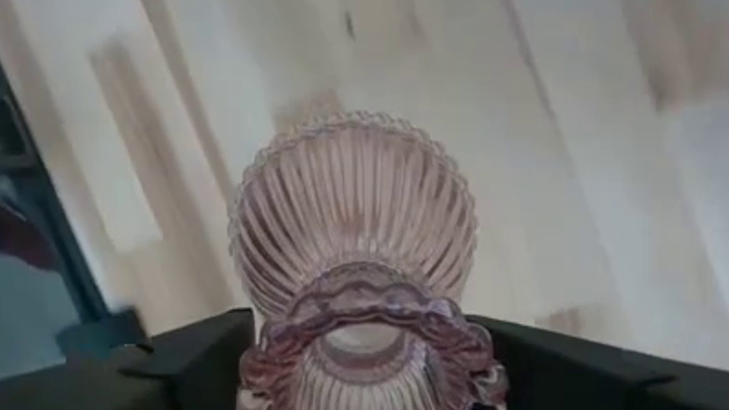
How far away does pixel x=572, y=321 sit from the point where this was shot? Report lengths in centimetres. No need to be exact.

~32 cm

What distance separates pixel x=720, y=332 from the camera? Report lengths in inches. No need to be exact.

~12 in

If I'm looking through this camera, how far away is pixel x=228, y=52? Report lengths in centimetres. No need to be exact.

~32 cm

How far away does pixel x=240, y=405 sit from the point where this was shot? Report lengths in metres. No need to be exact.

~0.09 m

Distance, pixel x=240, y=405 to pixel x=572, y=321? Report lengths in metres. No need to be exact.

~0.26 m

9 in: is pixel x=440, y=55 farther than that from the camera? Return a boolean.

True

